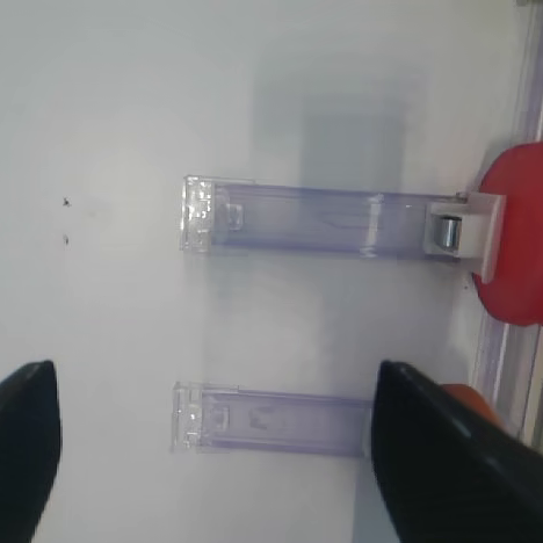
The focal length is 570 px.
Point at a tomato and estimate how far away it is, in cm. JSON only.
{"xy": [536, 256], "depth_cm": 22.8}
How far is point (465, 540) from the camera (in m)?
0.08
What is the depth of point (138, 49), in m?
0.29
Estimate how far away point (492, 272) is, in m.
0.26
